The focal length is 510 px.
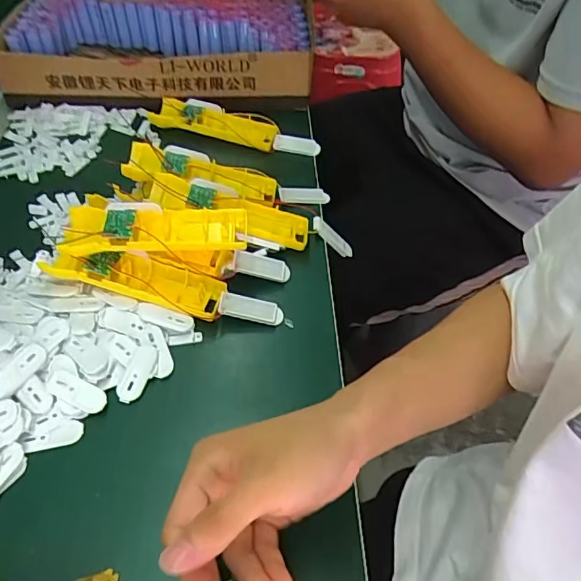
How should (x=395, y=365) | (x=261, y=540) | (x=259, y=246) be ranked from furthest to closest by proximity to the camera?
1. (x=259, y=246)
2. (x=395, y=365)
3. (x=261, y=540)

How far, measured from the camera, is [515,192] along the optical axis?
67.8 centimetres

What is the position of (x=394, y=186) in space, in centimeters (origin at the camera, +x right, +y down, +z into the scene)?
(14.9, -14.9, 72.9)

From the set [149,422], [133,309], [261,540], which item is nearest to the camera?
[261,540]

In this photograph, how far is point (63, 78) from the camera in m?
0.612

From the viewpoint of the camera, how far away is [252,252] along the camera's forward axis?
1.583 ft

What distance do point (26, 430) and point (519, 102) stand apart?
54.8cm

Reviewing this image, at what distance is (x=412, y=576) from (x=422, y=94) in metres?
0.590

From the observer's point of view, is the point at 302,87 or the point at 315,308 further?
the point at 302,87

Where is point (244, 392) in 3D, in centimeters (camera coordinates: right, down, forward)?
(-3.8, 8.6, 42.7)

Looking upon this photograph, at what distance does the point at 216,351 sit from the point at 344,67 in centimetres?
103.7

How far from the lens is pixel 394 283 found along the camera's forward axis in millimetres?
789

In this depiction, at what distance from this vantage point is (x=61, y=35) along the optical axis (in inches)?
27.73

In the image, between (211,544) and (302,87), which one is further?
(302,87)

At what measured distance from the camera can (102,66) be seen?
603 mm

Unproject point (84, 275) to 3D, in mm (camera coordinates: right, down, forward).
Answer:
(-179, -13, 442)

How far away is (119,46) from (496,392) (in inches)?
27.10

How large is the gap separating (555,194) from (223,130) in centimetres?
43.6

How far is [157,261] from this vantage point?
0.466m

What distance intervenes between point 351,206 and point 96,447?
49.4cm

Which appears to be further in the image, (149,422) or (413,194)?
(413,194)

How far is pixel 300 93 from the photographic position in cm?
66.4

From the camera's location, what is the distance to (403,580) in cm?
43.1
